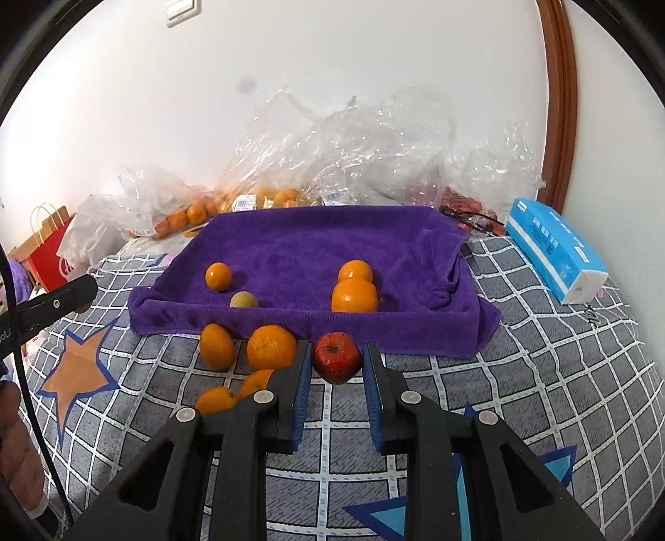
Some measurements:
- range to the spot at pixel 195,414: 6.1 centimeters
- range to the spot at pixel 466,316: 18.1 centimeters
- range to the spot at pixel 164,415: 15.5 centimeters
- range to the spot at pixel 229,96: 37.3 centimeters
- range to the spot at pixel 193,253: 30.0 centimeters
